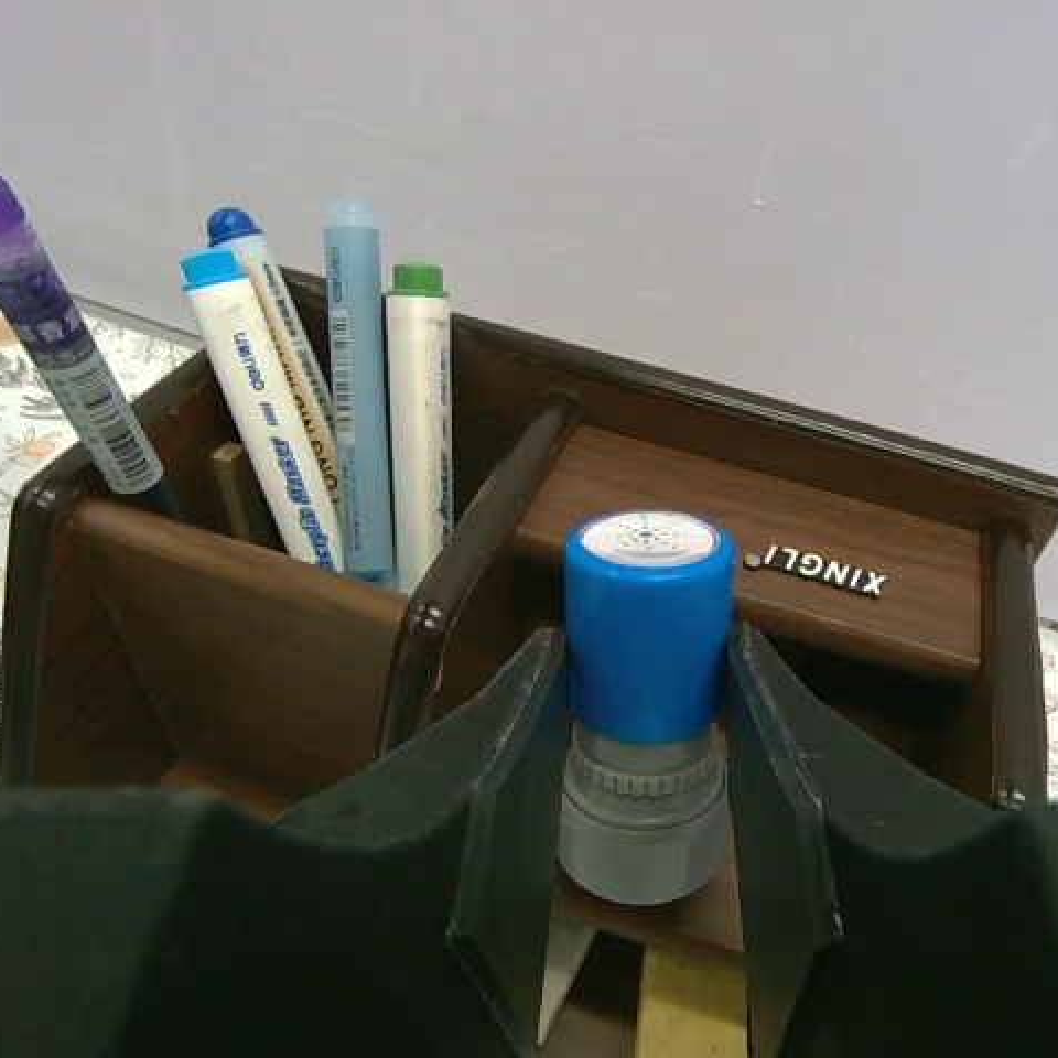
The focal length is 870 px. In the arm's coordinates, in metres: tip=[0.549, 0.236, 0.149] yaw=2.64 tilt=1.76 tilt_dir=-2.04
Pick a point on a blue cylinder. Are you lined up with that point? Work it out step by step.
Blue cylinder: at (646, 571)
Spot straight below the gripper: (647, 649)
Offset right in the picture ~ -0.004 m
Offset up in the picture ~ -0.008 m (measured in the arm's xy plane; from this camera angle, the point appears above the landing spot)
Picture right, in the arm's axes = (cos(yaw), sin(yaw)) = (cos(2.64), sin(2.64)) = (-0.877, 0.481)
Picture up, in the arm's axes = (-sin(yaw), cos(yaw)) = (-0.481, -0.877)
Move = offset right * picture right + offset up * picture up = -0.004 * (-0.877, 0.481) + (-0.008) * (-0.481, -0.877) = (0.007, 0.005) m
Target = tip + move = (0.549, 0.236) + (0.007, 0.005) = (0.556, 0.241) m
Distance to move = sqrt(0.007**2 + 0.005**2) = 0.009 m
Lined up (within 0.02 m)? 0.009 < 0.02, so yes
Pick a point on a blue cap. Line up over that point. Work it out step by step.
Blue cap: at (230, 221)
Spot straight below the gripper: (647, 649)
Offset right in the picture ~ -0.096 m
Offset up in the picture ~ 0.080 m
Picture right, in the arm's axes = (cos(yaw), sin(yaw)) = (cos(2.64), sin(2.64)) = (-0.877, 0.481)
Picture up, in the arm's axes = (-sin(yaw), cos(yaw)) = (-0.481, -0.877)
Move = offset right * picture right + offset up * picture up = -0.096 * (-0.877, 0.481) + 0.080 * (-0.481, -0.877) = (0.046, -0.116) m
Target = tip + move = (0.549, 0.236) + (0.046, -0.116) = (0.595, 0.120) m
Distance to move = sqrt(0.046**2 + (-0.116)**2) = 0.125 m
Already lined up (within 0.02 m)? 0.125 >= 0.02, so no
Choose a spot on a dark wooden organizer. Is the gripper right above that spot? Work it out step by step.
Dark wooden organizer: at (177, 655)
Spot straight below the gripper: (647, 649)
Offset right in the picture ~ -0.094 m
Offset up in the picture ~ 0.018 m
Picture right, in the arm's axes = (cos(yaw), sin(yaw)) = (cos(2.64), sin(2.64)) = (-0.877, 0.481)
Picture up, in the arm's axes = (-sin(yaw), cos(yaw)) = (-0.481, -0.877)
Move = offset right * picture right + offset up * picture up = -0.094 * (-0.877, 0.481) + 0.018 * (-0.481, -0.877) = (0.074, -0.061) m
Target = tip + move = (0.549, 0.236) + (0.074, -0.061) = (0.623, 0.175) m
Distance to move = sqrt(0.074**2 + (-0.061)**2) = 0.096 m
Lined up (within 0.02 m)? 0.096 >= 0.02, so no
